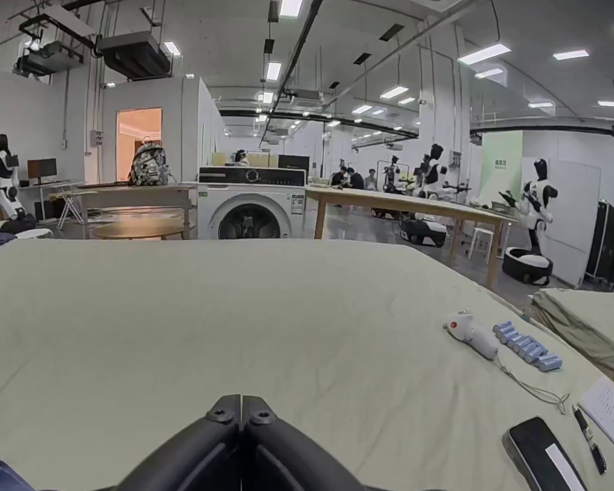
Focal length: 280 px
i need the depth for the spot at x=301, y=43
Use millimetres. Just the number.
5082
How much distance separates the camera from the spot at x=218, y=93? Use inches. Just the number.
296.4
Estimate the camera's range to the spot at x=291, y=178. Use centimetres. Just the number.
153.3
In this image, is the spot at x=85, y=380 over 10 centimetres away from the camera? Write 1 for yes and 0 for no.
1
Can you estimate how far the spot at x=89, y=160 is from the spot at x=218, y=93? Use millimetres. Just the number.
4411
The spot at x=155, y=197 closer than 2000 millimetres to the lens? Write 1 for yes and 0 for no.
1
